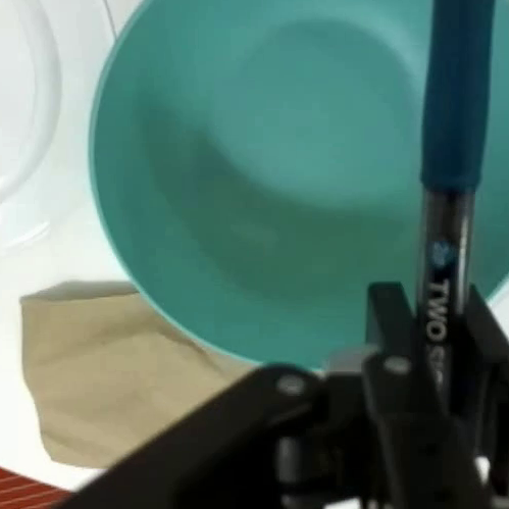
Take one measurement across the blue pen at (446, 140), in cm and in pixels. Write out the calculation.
Real size ≈ 1.1 cm
Edges: (423, 139), (483, 144)
Size in the image = √((483 - 423)² + (144 - 139)²) = 60 px
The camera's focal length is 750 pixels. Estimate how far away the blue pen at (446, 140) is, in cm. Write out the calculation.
Distance from the camera = focal length × real size / size in the image = 750 × 1.1 / 60 = 13.8 cm
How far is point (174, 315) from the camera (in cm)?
29.7
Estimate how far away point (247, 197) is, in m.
0.339
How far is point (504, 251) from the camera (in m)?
0.297
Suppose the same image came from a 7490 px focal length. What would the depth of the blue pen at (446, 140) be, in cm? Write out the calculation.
Distance from the camera = focal length × real size / size in the image = 7490 × 1.1 / 60 = 137.3 cm
